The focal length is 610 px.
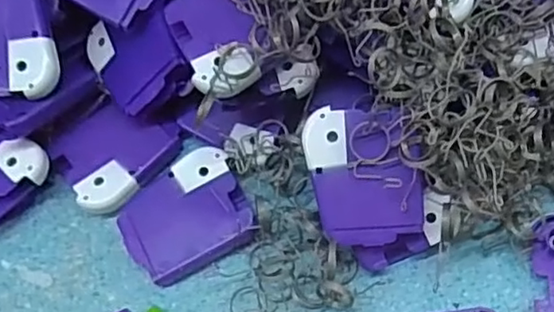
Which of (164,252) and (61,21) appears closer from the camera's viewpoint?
(164,252)

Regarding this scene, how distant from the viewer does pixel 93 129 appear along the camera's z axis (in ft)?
1.126

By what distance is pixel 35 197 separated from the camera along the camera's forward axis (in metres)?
0.341

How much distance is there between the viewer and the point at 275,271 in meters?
0.295

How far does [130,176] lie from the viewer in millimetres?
327

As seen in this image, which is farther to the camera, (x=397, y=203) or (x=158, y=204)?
(x=158, y=204)

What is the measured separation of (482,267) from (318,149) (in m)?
0.097

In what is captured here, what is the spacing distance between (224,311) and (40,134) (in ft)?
0.445

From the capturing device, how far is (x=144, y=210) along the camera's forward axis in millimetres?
314

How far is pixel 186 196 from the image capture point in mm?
312

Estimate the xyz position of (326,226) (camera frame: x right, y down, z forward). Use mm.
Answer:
(23, 32, 278)

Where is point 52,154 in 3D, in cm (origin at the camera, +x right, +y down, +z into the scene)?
(-11.3, 0.0, 33.7)

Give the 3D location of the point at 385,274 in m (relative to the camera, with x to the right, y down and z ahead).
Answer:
(0.052, 0.057, 0.290)

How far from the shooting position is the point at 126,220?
1.033ft

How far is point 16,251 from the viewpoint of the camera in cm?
33.2

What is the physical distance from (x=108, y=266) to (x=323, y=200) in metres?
0.117

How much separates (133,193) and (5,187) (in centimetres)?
5.8

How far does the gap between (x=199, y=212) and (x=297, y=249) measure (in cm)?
5.2

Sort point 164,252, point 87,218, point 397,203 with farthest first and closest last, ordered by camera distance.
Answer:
1. point 87,218
2. point 164,252
3. point 397,203

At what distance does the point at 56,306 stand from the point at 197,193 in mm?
87

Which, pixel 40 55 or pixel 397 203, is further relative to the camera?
pixel 40 55

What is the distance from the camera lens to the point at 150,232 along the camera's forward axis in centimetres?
30.9

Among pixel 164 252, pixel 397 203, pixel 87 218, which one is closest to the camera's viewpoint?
pixel 397 203
